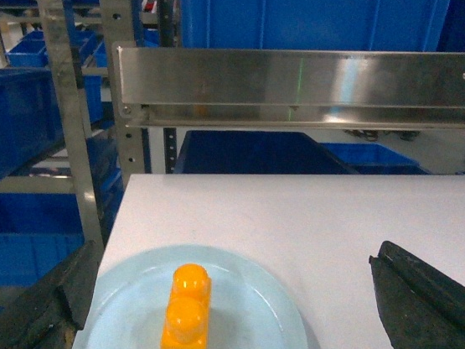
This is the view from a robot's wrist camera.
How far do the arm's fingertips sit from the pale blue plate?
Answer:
About 0.193m.
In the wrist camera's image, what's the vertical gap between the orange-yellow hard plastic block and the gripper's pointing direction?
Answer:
0.129m down.
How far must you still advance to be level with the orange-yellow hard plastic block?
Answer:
About 0.063m.
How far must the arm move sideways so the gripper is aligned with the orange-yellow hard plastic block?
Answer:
0.021m left.
